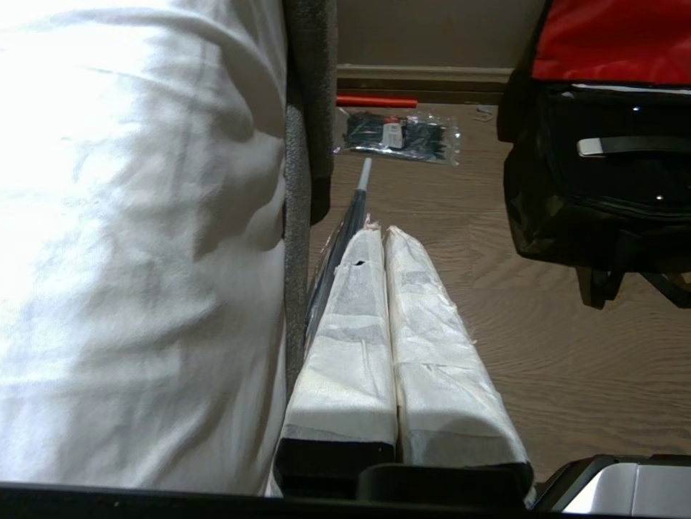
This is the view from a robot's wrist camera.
[request] Determine whether the case at x=639, y=181 is positioned at a distance of less than 260 mm from the camera.
[reply] No.
[request] Say the depth of the bag at x=547, y=216. Answer in mm.
[reply] The bag at x=547, y=216 sits about 667 mm away.
[request] Let me know the depth of the spot at pixel x=70, y=125. Answer in mm.
[reply] It's about 163 mm away.
[request] The spot at pixel x=119, y=438 closer than the spot at pixel x=247, y=312?
[reply] Yes.
[request] Estimate depth: the spot at pixel x=660, y=68. Answer in mm.
[reply] About 701 mm.
